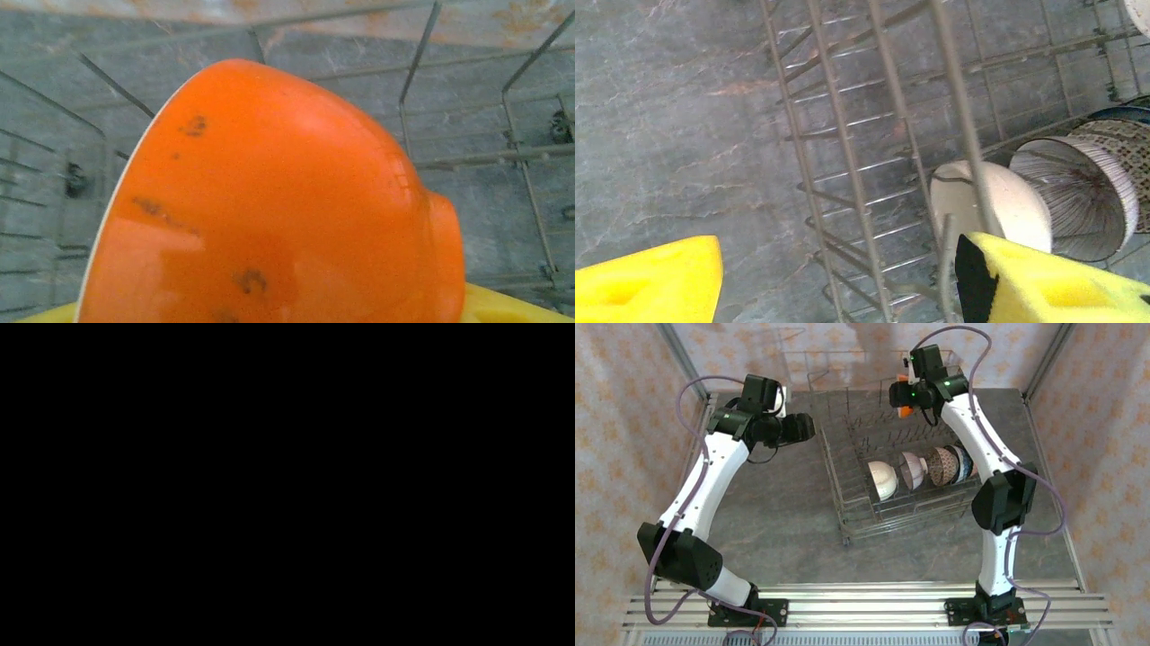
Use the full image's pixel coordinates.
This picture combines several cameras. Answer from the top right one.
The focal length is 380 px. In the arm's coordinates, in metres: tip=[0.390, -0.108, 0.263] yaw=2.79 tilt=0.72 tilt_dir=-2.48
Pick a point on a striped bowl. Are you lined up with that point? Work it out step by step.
Striped bowl: at (1077, 193)
Spot straight below the gripper: (716, 193)
Offset right in the picture ≈ 0.326 m
Offset up in the picture ≈ -0.010 m
Picture right, in the arm's axes = (cos(yaw), sin(yaw)) = (cos(2.79), sin(2.79)) = (-0.939, 0.344)
Picture up, in the arm's axes = (-sin(yaw), cos(yaw)) = (-0.344, -0.939)
Move = offset right * picture right + offset up * picture up = 0.326 * (-0.939, 0.344) + (-0.010) * (-0.344, -0.939) = (-0.303, 0.122) m
Target = tip + move = (0.390, -0.108) + (-0.303, 0.122) = (0.087, 0.014) m
Distance to move = sqrt((-0.303)^2 + 0.122^2) = 0.327 m
Lined up (within 0.02 m)? 0.327 >= 0.02, so no
